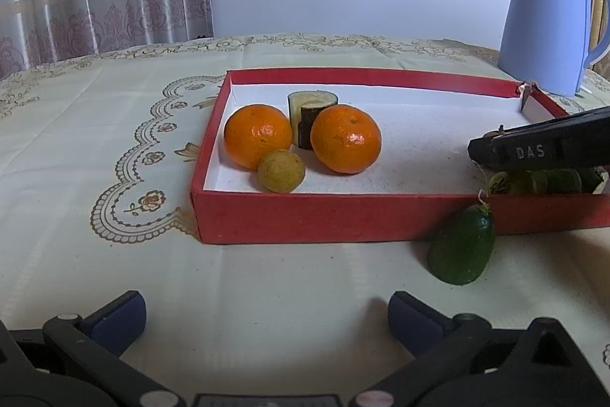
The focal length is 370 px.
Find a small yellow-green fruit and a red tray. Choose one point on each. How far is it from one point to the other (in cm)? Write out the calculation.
Small yellow-green fruit: at (280, 171), depth ≈ 20.8 cm
Red tray: at (327, 223), depth ≈ 17.8 cm
Offset across the image ≈ 3.6 cm
Depth offset = 20.8 - 17.8 = 3.0 cm
Total distance = sqrt(offset across the image^2 + depth offset^2) = sqrt(3.6^2 + 3.0^2) = 4.7 cm
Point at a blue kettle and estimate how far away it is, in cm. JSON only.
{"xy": [545, 25], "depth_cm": 38.2}
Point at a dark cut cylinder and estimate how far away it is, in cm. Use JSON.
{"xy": [309, 106], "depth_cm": 24.4}
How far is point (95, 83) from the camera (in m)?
0.431
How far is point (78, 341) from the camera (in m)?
0.079
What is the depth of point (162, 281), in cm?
17.1
